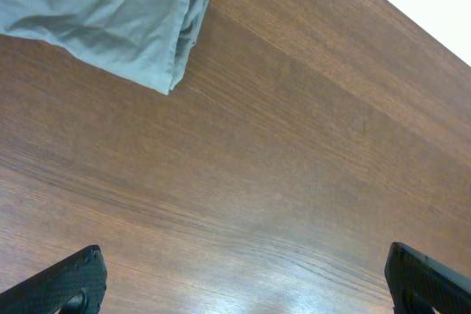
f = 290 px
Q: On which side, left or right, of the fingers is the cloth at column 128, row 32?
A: Left.
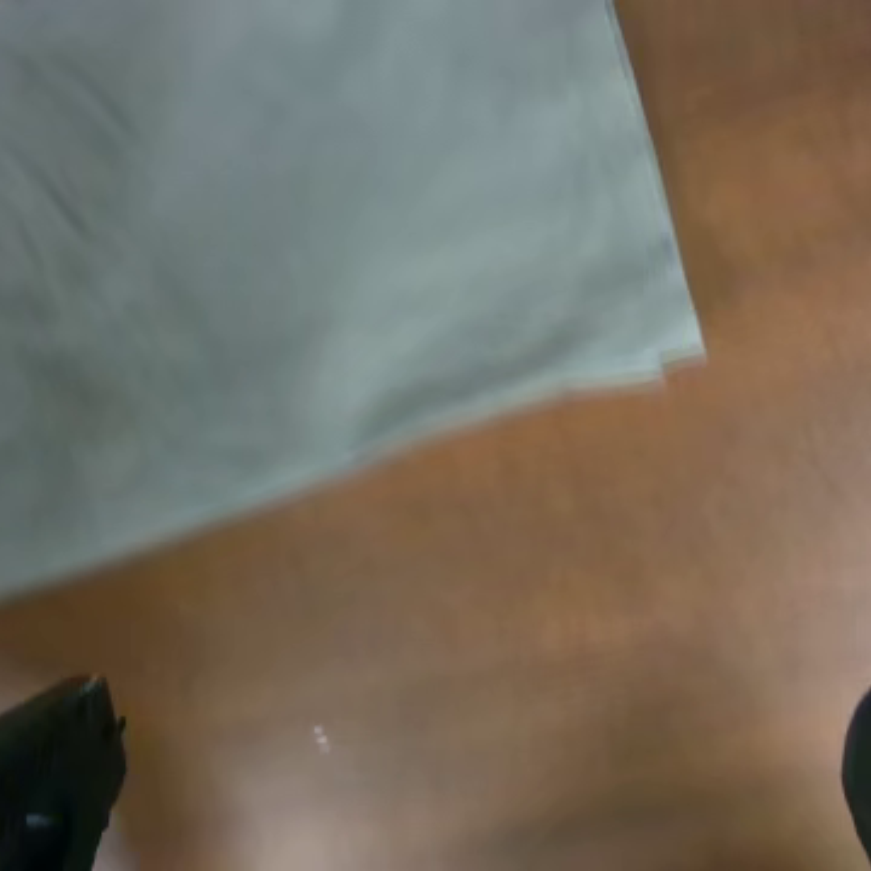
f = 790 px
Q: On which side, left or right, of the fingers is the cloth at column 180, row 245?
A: Left.
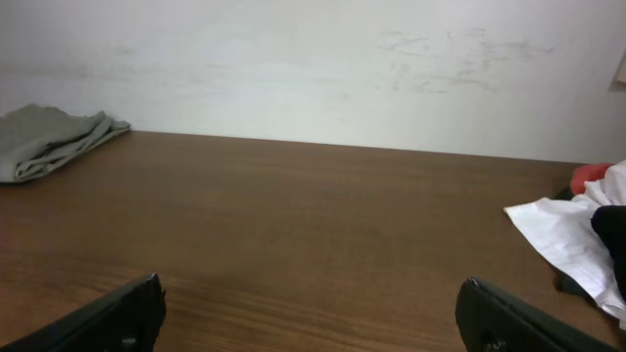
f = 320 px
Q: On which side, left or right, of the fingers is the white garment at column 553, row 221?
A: Right.
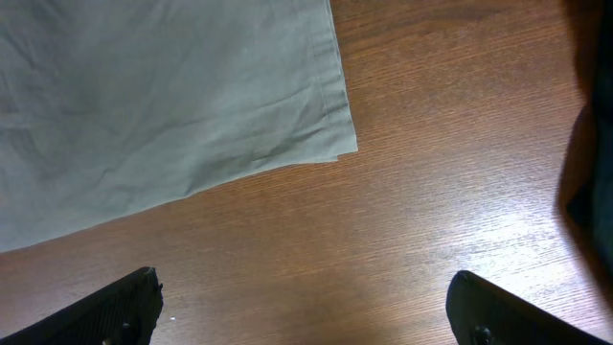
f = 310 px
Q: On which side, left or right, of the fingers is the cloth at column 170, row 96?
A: Left.
